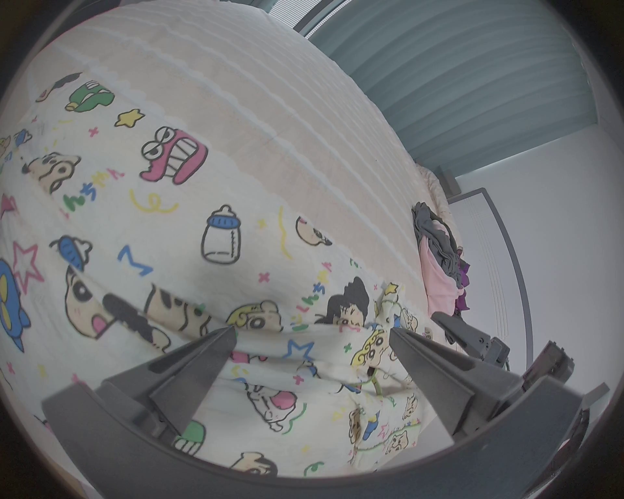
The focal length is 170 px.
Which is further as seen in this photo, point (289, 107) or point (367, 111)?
point (367, 111)

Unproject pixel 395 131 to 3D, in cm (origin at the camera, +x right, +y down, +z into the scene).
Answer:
(69.3, -98.0, 112.6)

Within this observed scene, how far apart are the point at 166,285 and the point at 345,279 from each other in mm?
138

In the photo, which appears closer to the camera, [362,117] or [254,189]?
[254,189]

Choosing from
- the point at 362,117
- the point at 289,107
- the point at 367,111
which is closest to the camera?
the point at 289,107

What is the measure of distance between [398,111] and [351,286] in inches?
59.17

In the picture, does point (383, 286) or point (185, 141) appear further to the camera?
point (383, 286)

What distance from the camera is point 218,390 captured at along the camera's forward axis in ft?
0.23

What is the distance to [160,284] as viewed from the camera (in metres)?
0.07

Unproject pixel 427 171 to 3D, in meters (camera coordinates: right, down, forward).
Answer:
(0.857, -0.580, 1.027)

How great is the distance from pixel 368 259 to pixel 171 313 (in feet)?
0.68

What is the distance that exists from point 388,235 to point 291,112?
24.7 cm

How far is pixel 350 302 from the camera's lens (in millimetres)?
146

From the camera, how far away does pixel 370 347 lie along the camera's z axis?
132mm

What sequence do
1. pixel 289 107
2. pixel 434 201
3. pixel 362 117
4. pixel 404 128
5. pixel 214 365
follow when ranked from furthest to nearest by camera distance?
pixel 404 128 > pixel 434 201 > pixel 362 117 > pixel 289 107 > pixel 214 365

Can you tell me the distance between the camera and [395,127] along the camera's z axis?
3.605 feet

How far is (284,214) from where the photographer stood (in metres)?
0.14

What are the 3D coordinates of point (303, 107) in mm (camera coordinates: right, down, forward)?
(-14, -226, 219)

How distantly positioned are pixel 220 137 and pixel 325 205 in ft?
0.41

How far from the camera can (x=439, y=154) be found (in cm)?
118.3

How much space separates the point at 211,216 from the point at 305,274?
8.2 cm

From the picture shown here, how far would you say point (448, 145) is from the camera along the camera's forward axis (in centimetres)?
107.2

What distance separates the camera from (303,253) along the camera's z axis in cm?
14.3
